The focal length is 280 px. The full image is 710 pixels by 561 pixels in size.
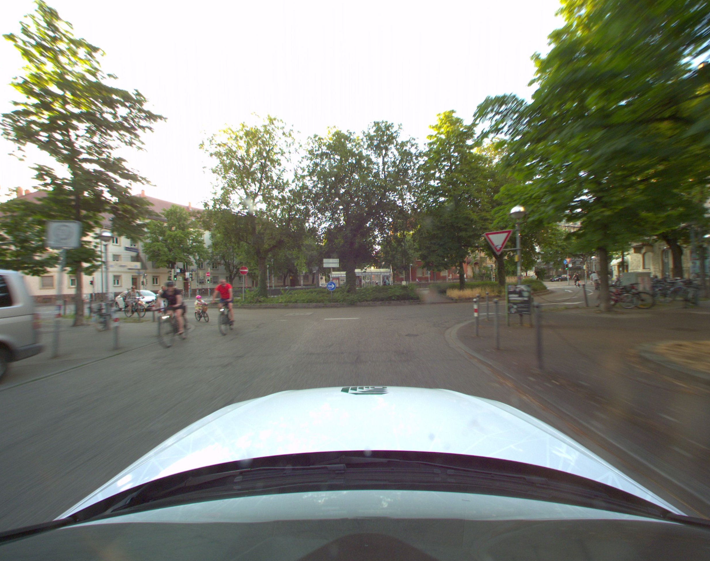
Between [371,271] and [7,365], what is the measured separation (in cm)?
3146

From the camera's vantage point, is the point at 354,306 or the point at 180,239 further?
the point at 180,239

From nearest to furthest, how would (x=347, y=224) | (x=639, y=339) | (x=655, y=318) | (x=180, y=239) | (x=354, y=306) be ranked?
(x=639, y=339), (x=655, y=318), (x=354, y=306), (x=347, y=224), (x=180, y=239)

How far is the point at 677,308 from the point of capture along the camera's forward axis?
10510 millimetres

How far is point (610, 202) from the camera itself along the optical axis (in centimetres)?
905

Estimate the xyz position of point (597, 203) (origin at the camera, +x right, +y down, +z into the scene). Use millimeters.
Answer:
(7520, -2352, 8545)

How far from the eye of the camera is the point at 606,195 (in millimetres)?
8044

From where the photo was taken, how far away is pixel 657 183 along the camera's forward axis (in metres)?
4.79

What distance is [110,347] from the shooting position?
739 cm

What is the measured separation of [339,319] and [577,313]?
8.74 metres

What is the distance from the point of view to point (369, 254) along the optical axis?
898 inches

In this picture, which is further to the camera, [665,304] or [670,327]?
[665,304]

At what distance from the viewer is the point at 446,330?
8.19 meters

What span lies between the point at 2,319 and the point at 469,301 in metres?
18.9

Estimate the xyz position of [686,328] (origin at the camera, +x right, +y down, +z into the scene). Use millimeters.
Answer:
(8499, 1230, 7033)

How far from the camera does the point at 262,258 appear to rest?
69.8 ft

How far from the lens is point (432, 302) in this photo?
17.7 m

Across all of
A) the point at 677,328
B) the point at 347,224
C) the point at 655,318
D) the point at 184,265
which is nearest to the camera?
the point at 677,328

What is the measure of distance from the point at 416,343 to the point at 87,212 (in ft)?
48.0

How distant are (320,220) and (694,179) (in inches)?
679

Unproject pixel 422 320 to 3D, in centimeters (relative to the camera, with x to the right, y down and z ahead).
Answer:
(247, 145, 1025)

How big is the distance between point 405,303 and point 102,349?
14.1 metres

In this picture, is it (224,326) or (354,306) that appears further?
(354,306)
